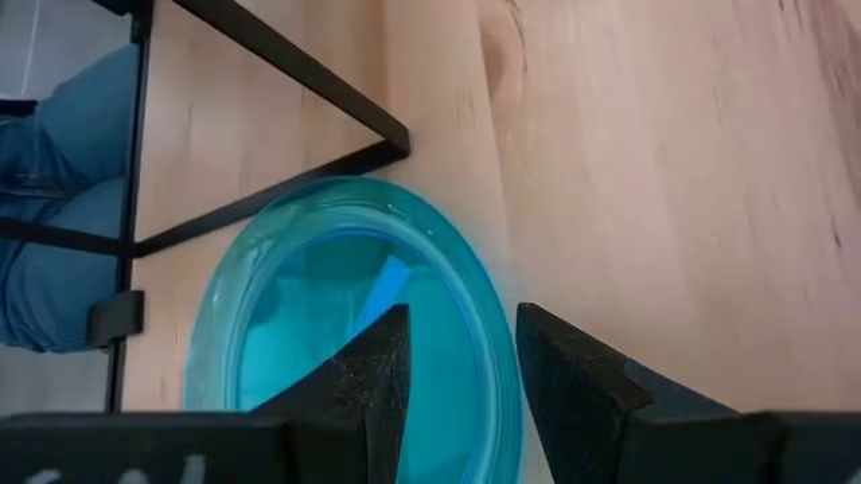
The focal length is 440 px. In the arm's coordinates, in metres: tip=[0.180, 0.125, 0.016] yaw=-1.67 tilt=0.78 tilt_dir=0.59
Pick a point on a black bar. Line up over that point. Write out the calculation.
Black bar: pixel (307, 70)
Where the gripper would land: (517, 322)
Error right in the picture ≈ -0.044 m
Error up in the picture ≈ 0.074 m
Picture right, in the arm's axes = (cos(yaw), sin(yaw)) = (cos(-1.67), sin(-1.67)) = (-0.099, -0.995)
Picture up, in the arm's axes = (-sin(yaw), cos(yaw)) = (0.995, -0.099)
Move = error right × picture right + error up × picture up = -0.044 × (-0.099, -0.995) + 0.074 × (0.995, -0.099) = (0.078, 0.036) m
Target = tip + move = (0.180, 0.125) + (0.078, 0.036) = (0.258, 0.161) m
Length of the move = √(0.078² + 0.036²) = 0.086 m
Lined up before moving (within 0.02 m)? 0.086 ≥ 0.02, so no
